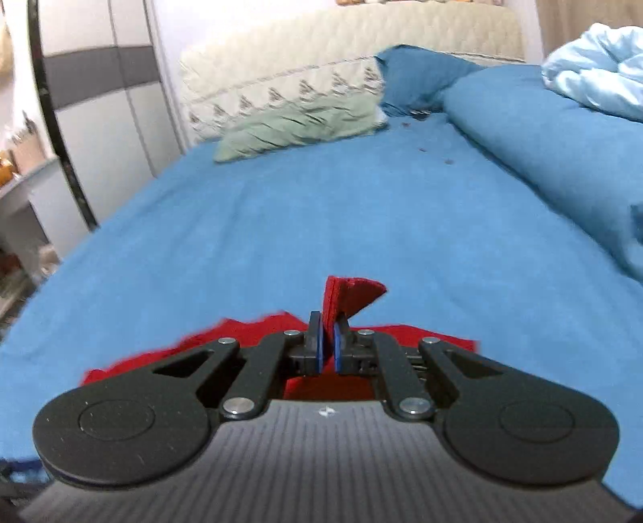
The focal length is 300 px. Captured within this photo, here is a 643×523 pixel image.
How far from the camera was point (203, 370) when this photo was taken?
7.0 cm

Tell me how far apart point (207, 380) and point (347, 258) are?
0.349 metres

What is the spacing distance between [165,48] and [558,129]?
5.981 feet

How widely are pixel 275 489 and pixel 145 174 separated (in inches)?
62.81

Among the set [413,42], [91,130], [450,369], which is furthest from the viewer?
[413,42]

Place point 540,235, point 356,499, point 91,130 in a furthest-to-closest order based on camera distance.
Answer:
point 91,130 → point 540,235 → point 356,499

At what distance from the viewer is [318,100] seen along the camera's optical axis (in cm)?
104.2

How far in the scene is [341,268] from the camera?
0.396 meters

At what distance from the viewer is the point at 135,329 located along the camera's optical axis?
361 mm

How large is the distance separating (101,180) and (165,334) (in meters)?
1.053

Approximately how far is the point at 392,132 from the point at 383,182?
1.361 feet

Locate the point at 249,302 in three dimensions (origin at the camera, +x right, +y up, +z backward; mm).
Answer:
(-99, -65, -374)

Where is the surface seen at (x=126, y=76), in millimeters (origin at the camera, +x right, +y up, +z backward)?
(-1010, 892, -1060)

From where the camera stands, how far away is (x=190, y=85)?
1298 millimetres

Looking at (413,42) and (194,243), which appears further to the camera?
(413,42)

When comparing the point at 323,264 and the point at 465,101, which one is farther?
the point at 465,101

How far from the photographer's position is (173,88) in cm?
134.1

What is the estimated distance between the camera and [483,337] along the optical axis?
0.257 meters

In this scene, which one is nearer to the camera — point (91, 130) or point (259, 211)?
point (259, 211)

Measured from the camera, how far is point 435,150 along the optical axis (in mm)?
714

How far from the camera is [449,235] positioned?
0.405 m

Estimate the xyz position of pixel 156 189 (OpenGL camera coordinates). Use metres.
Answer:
(-0.590, 0.220, -0.906)

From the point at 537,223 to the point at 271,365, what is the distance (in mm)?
444
